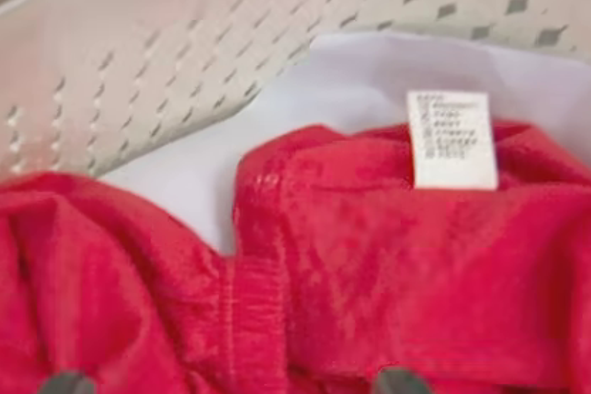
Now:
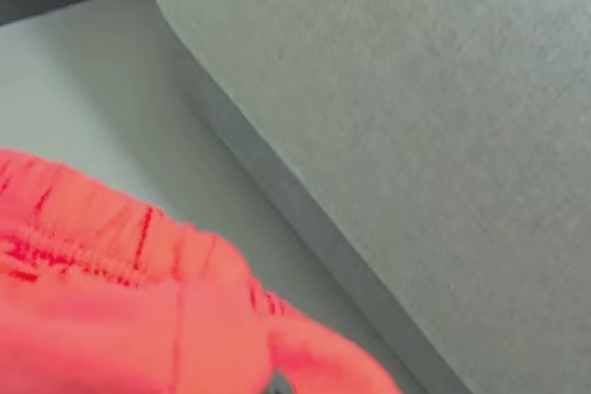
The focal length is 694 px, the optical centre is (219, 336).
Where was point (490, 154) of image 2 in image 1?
out of view
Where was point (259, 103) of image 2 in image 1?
out of view
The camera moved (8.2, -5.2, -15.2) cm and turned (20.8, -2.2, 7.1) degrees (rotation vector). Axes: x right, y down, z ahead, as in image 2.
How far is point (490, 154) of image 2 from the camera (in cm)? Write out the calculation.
Same point in image 1: out of view, so can't triangulate
Estimated depth ~ 33.7 cm
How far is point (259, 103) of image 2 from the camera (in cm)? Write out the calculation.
Same point in image 1: out of view, so can't triangulate
Estimated depth ~ 44.6 cm
